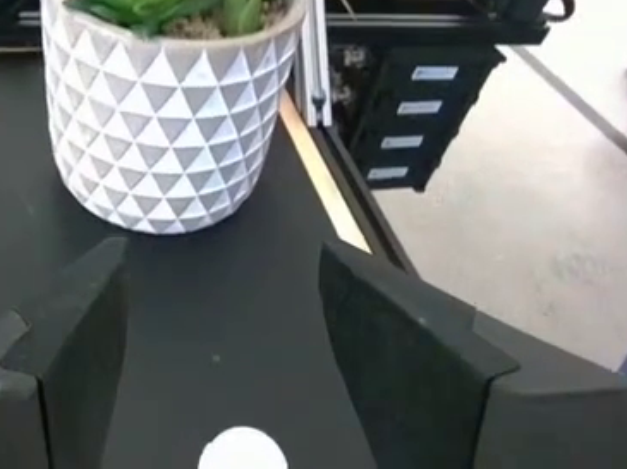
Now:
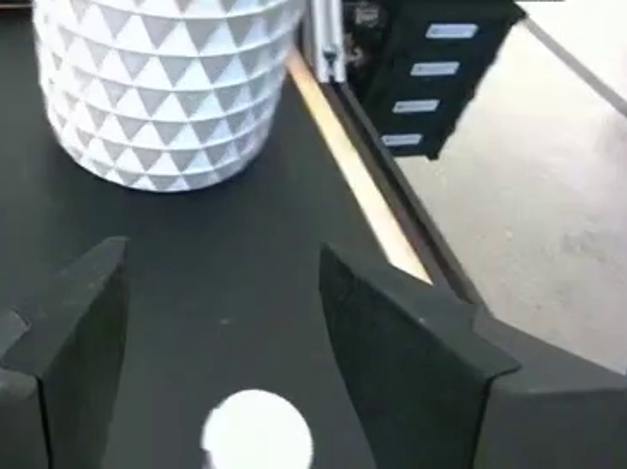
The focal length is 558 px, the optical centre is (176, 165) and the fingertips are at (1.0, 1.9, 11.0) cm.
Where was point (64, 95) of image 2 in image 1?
[71, 146]
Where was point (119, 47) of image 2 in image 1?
[122, 110]
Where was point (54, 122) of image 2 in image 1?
[60, 167]
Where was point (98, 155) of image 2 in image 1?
[102, 201]
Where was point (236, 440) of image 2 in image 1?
[231, 465]
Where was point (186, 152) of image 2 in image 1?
[182, 199]
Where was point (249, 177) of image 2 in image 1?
[242, 219]
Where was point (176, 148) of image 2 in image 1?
[173, 196]
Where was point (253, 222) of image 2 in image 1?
[244, 262]
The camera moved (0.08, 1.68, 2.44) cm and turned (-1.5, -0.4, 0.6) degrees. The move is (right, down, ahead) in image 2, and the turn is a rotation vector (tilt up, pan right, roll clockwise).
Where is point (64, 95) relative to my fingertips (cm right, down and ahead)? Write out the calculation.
Same point in image 1: (71, 146)
Lens distortion: small
Corrected for the turn = (71, 146) rotated by (1.5, 0.4, -0.6) degrees = (75, 132)
Parallax in y = 132 − 95 = 37 px
Pixels from centre = 132 − 165 = -33 px
Depth = (focal length × move down − pixels from centre × move ahead) ÷ parallax = (558 × 1.68 − (-33) × 2.44) ÷ 37 = (937.44 − (-80.52)) ÷ 37 = 1017.96 ÷ 37 = 27.5 cm
Right of the camera = (x − centre x) × depth ÷ focal length = (64 − 176) × 27.5 ÷ 558 = -5.5 cm
Down from the camera = (y − centre y) × depth ÷ focal length = (95 − 165) × 27.5 ÷ 558 = -3.4 cm
From the fingertips = (right, down, depth) − fingertips = (-5.5, -3.4, 27.5) − (1.0, 1.9, 11.0) = (-6.5, -5.3, 16.5) cm
Between the fingers? no
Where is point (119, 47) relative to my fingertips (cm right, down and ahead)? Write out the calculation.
Same point in image 1: (122, 110)
Lens distortion: small
Corrected for the turn = (122, 110) rotated by (1.5, 0.4, -0.6) degrees = (125, 96)
Parallax in y = 96 − 47 = 49 px
Pixels from centre = 96 − 165 = -69 px
Depth = (focal length × move down − pixels from centre × move ahead) ÷ parallax = (558 × 1.68 − (-69) × 2.44) ÷ 49 = (937.44 − (-168.36)) ÷ 49 = 1105.8 ÷ 49 = 22.6 cm
Right of the camera = (x − centre x) × depth ÷ focal length = (119 − 176) × 22.6 ÷ 558 = -2.3 cm
Down from the camera = (y − centre y) × depth ÷ focal length = (47 − 165) × 22.6 ÷ 558 = -4.8 cm
From the fingertips = (right, down, depth) − fingertips = (-2.3, -4.8, 22.6) − (1.0, 1.9, 11.0) = (-3.3, -6.7, 11.6) cm
Between the fingers? no
